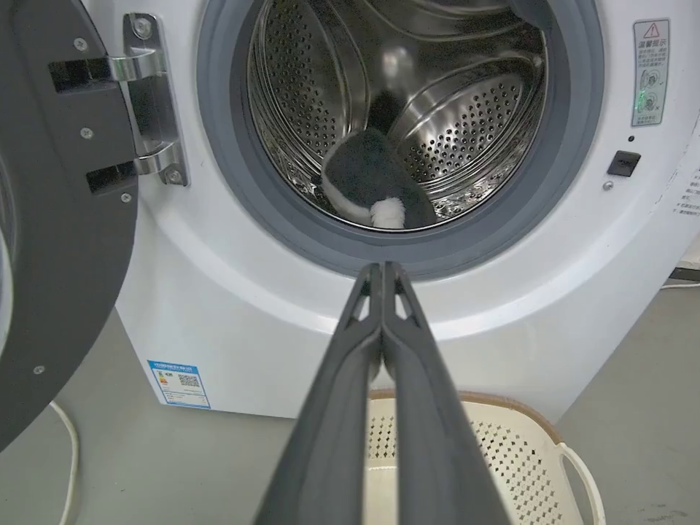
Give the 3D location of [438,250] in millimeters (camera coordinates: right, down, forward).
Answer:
(96, -13, 386)

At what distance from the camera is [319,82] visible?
635mm

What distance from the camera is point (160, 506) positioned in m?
0.489

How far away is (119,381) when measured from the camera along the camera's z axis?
626mm

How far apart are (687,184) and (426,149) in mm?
472

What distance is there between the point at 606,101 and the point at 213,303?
435 mm

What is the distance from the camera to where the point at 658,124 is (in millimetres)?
262

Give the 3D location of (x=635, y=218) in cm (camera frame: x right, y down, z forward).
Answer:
(26.6, -4.1, 30.2)

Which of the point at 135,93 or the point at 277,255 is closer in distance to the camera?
the point at 135,93

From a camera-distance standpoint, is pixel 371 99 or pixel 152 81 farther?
pixel 371 99

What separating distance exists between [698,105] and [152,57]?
42.7cm

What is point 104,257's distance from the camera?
30.7cm

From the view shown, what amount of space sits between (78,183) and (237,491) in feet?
1.454

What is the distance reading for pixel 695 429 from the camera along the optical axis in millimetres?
583

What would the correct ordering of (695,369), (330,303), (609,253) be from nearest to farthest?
1. (609,253)
2. (330,303)
3. (695,369)

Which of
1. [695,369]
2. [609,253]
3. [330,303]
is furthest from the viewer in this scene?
[695,369]

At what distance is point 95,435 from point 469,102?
813mm

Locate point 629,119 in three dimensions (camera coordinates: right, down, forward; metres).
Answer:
(0.231, -0.119, 0.265)

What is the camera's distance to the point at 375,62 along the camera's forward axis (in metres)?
0.605

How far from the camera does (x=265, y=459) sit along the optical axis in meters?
0.542

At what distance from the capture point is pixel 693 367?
27.29 inches

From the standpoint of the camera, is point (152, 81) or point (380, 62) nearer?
point (152, 81)

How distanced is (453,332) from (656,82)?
0.305 meters
